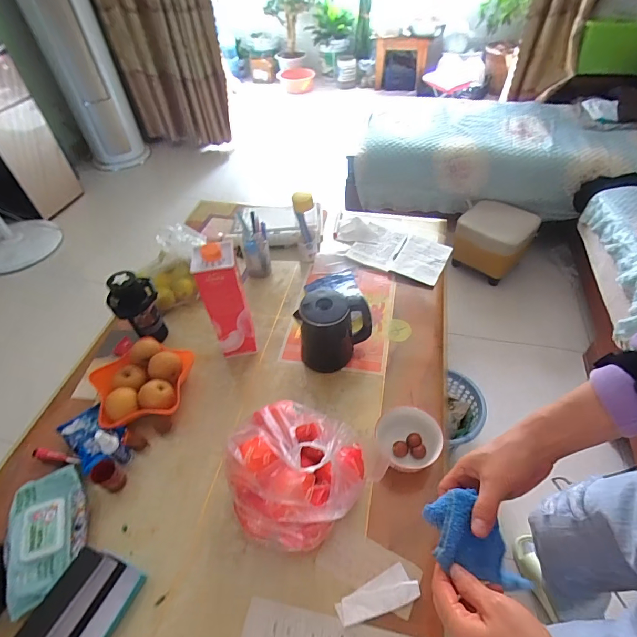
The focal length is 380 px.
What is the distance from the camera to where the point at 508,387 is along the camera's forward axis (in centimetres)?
152.7

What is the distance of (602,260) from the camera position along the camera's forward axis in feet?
4.665

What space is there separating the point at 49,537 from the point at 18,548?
0.043 m

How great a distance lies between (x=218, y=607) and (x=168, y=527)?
175 millimetres

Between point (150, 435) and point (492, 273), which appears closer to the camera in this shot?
point (150, 435)

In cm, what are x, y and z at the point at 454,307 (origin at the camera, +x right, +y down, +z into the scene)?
(62.0, -4.8, 171.4)

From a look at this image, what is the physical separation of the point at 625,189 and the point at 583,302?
1.632 feet

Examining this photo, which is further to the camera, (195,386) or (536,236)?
(536,236)

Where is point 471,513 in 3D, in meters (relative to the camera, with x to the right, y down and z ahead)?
(0.150, 0.190, 0.364)

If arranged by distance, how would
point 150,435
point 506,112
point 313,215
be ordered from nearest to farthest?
point 150,435
point 313,215
point 506,112

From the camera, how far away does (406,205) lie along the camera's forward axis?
6.816 ft

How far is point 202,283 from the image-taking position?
788 mm

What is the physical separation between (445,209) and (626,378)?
6.116ft

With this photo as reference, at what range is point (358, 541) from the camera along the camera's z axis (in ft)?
2.217

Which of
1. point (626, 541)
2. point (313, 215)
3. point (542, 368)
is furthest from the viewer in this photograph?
point (542, 368)

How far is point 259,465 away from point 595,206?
1.727 metres

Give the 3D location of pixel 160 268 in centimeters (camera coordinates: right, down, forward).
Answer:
(-43.1, -13.7, 106.9)

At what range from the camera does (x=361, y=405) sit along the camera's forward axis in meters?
0.864

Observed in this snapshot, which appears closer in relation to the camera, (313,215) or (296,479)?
(296,479)

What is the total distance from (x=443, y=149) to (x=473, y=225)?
39.2 cm

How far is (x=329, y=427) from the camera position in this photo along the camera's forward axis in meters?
0.683

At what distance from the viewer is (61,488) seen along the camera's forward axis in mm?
734

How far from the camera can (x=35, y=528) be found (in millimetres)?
682
